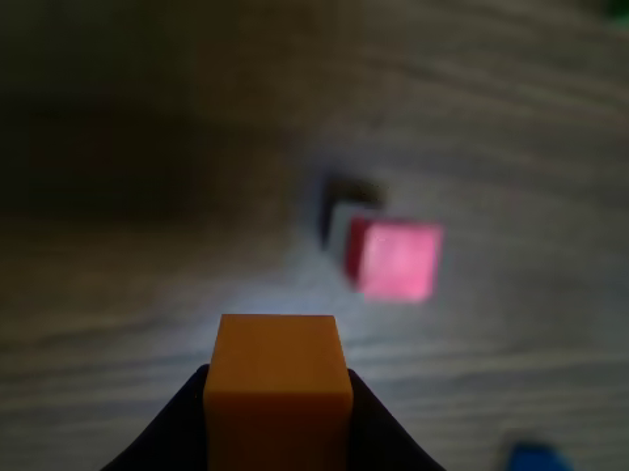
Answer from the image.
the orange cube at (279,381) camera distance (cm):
8.0
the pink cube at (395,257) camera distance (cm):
15.6
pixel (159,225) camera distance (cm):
18.3
